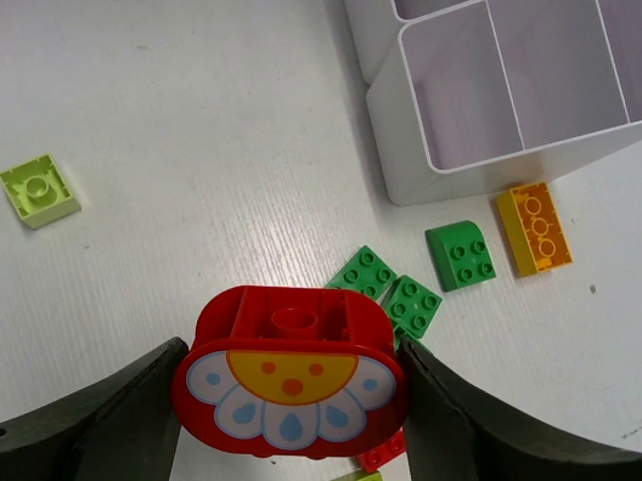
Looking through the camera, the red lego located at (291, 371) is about 12.0 centimetres away.
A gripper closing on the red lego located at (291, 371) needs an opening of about 5.8 centimetres.
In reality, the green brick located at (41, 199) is 3.2 centimetres wide.
